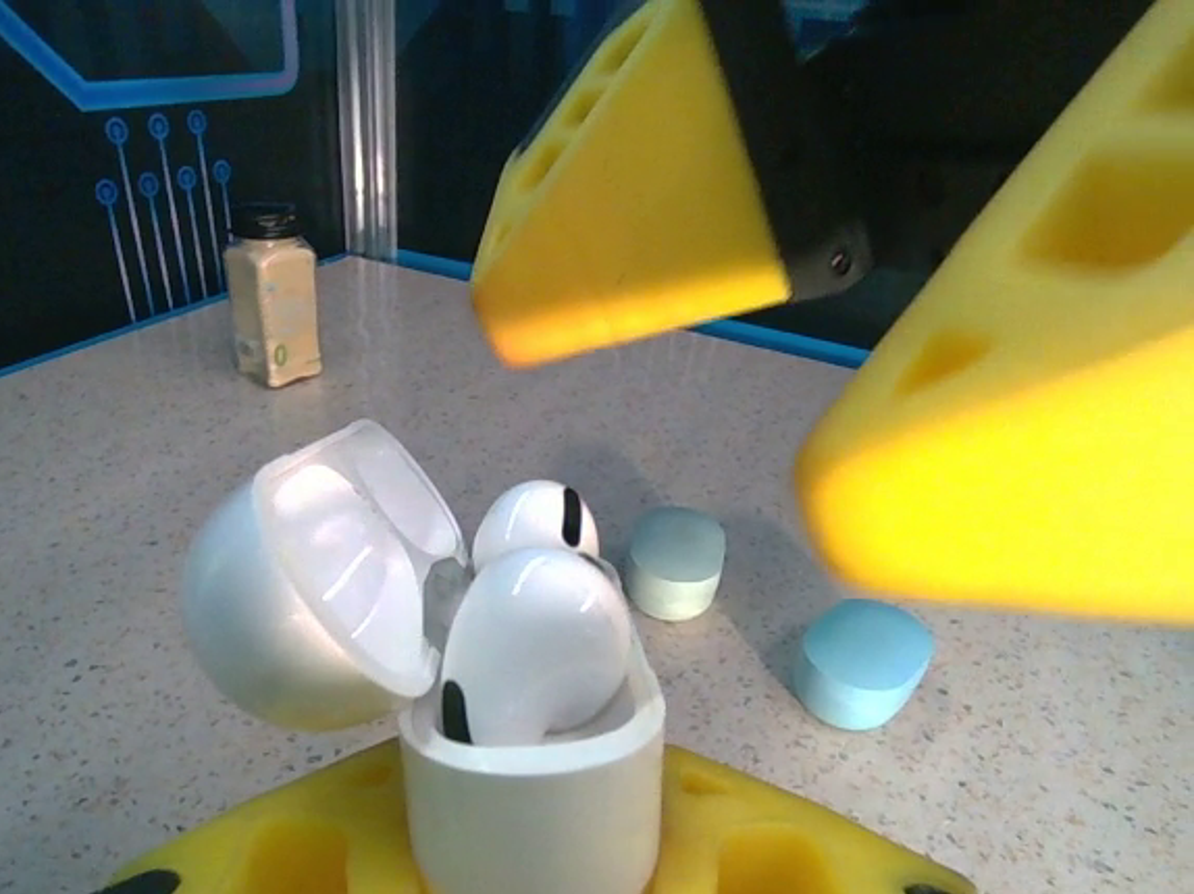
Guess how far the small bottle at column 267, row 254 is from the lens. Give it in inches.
approximately 18.4in
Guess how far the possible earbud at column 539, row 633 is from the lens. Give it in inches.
approximately 2.4in
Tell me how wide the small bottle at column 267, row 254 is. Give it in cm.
approximately 5.1cm
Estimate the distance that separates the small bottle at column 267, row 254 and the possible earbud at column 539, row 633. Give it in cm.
approximately 45.8cm
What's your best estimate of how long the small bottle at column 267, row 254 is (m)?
approximately 0.110m
